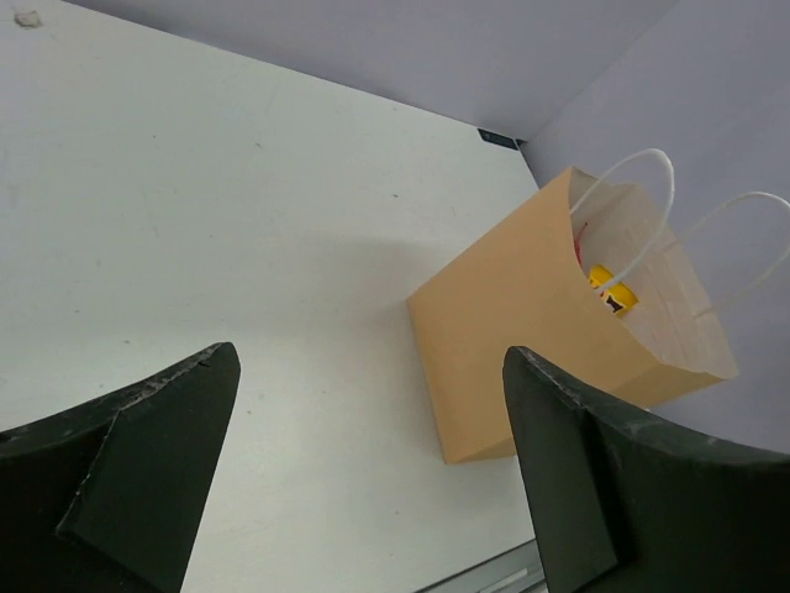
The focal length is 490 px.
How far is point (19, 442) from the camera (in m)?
0.073
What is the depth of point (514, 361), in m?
0.138
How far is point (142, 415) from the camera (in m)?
0.094
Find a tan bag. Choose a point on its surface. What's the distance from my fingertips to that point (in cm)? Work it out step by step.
Where the fingertips would meet: at (368, 355), depth ≈ 14.9 cm
Tan bag: at (516, 289), depth ≈ 43.6 cm
Ahead = object depth − fingertip depth = 43.6 − 14.9 = 28.7 cm
Right of the fingertips ≈ 12.3 cm
Down from the fingertips ≈ -2.7 cm
Total distance = √(ahead² + right² + down²) = √(28.7² + 12.3² + (-2.7)²) = 31.3 cm
